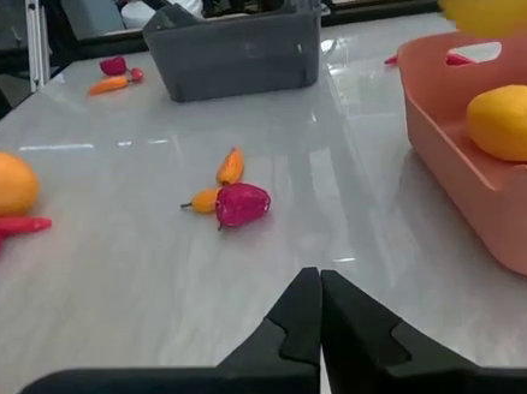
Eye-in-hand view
Question: Can you tell if the red chili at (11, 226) is to the left of your hand?
Answer: yes

Question: To reach the red chili, which way would the yellow fruit at (516, 118) need to slide across the image, right or left?
Answer: left

Question: Assuming the yellow fruit at (516, 118) stays put, should the red chili be carried down or up in the picture to reach it?
Answer: up

